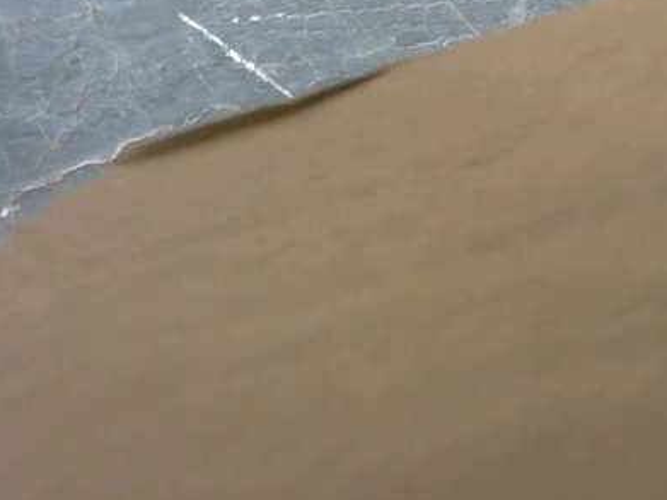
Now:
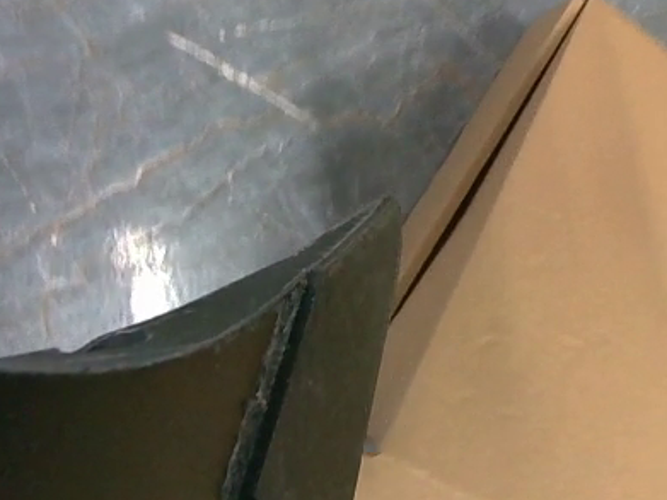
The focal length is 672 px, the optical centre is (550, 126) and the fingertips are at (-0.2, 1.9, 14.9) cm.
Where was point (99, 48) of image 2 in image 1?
[103, 17]
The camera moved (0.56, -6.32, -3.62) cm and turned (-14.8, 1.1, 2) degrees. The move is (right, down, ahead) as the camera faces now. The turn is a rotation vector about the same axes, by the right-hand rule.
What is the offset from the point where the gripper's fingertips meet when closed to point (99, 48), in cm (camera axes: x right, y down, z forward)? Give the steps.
Match in image 1: (103, 17)
Lens distortion: small
Without the rotation = (103, 17) rotated by (14.8, -1.1, -2) degrees = (41, -158)
Disparity in y = -158 − 48 = -206 px
Pixels from centre = -158 − 126 = -284 px
Depth = (focal length × move down − pixels from centre × move ahead) / disparity = (672 × (-6.32) − (-284) × (-3.62)) / (-206) = (-4247.04 − 1028.08) / (-206) = -5275.12 / (-206) = 25.6 cm
Right of the camera ≈ -17.4 cm
Down from the camera ≈ -3.0 cm
Offset = (right, down, depth) − fingertips = (-17.4, -3.0, 25.6) − (-0.2, 1.9, 14.9) = (-17.2, -4.9, 10.7) cm
Between the fingers? no
